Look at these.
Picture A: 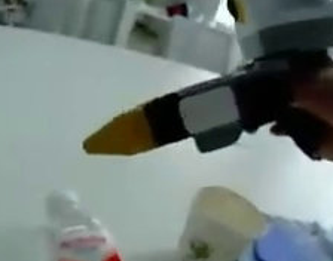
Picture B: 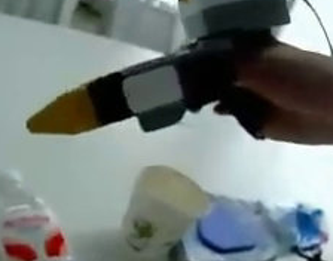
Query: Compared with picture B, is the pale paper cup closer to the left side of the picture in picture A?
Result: no
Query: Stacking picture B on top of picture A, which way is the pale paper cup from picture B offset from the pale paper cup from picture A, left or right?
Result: left
